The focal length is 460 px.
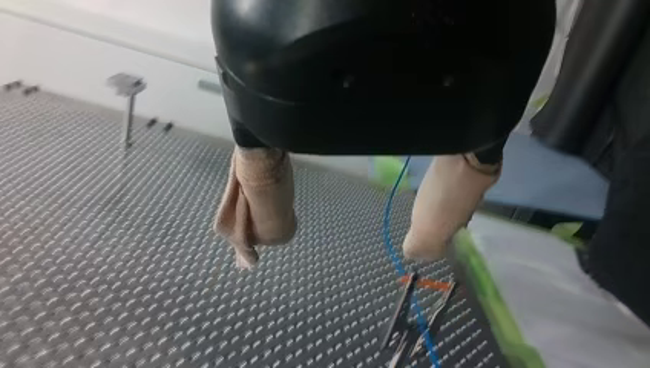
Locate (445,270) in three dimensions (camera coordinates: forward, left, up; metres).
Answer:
(0.673, -0.166, -0.104)

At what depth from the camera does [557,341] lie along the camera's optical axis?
59.8cm

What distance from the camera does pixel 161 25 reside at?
53.38 inches

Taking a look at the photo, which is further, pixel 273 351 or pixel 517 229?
pixel 517 229

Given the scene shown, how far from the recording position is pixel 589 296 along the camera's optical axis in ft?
2.504

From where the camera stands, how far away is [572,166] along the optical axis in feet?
4.135

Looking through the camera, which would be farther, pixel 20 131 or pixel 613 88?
pixel 613 88

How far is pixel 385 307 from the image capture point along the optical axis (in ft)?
1.789

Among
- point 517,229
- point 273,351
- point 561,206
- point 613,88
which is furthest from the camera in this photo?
point 613,88

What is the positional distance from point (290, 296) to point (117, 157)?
0.373m

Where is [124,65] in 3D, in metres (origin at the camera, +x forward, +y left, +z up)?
(1.275, 0.560, 0.364)

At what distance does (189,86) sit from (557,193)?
3.245 ft

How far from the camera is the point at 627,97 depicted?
119.9 centimetres

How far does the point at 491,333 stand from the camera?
0.561 meters

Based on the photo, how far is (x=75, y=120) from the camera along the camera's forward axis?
77.7 centimetres

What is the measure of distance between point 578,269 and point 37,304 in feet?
2.752

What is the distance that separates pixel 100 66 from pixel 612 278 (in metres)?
1.311

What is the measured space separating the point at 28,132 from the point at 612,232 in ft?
3.241

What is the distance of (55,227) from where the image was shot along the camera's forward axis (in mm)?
500

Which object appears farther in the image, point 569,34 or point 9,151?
point 569,34

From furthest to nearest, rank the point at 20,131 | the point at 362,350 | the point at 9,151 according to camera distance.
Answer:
the point at 20,131 > the point at 9,151 > the point at 362,350

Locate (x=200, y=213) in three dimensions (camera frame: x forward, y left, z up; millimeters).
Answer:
(614, 172, -20)

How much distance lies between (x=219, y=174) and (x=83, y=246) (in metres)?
0.290
